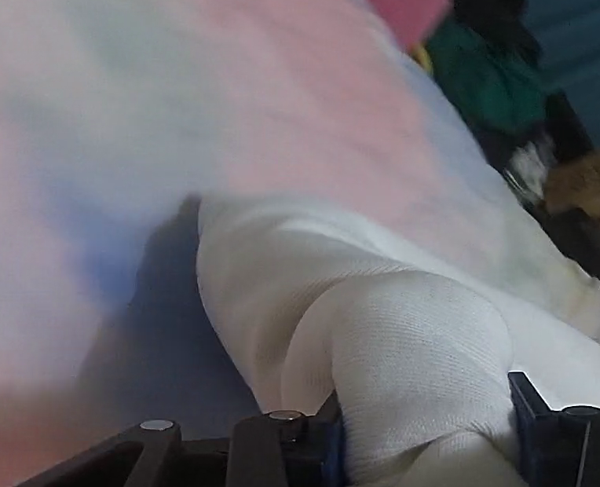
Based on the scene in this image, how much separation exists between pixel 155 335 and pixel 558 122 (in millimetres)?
1650

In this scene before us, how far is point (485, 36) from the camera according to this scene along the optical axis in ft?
4.074

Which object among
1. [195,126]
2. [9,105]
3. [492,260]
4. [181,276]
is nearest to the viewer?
[9,105]

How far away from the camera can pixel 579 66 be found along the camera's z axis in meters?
1.533

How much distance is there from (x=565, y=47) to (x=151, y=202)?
155.3 centimetres

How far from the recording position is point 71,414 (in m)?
0.237

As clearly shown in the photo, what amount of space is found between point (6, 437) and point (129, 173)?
0.530 feet

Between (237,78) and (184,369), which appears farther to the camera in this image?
(237,78)

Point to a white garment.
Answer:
(422, 367)

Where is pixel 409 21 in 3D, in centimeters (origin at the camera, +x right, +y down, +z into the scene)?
(21.4, -46.6, 115.1)

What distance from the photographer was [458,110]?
45.84 inches

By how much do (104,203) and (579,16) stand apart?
5.134 feet

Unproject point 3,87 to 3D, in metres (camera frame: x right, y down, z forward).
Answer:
(-0.156, -0.077, 0.265)

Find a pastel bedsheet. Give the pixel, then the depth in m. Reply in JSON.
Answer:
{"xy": [37, 14], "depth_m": 0.290}

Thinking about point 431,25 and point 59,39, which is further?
point 431,25

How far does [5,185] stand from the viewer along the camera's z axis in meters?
0.251

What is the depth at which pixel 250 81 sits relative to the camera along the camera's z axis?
42.9cm

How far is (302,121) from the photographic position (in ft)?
1.514

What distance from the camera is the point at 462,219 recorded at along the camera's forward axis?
0.616m
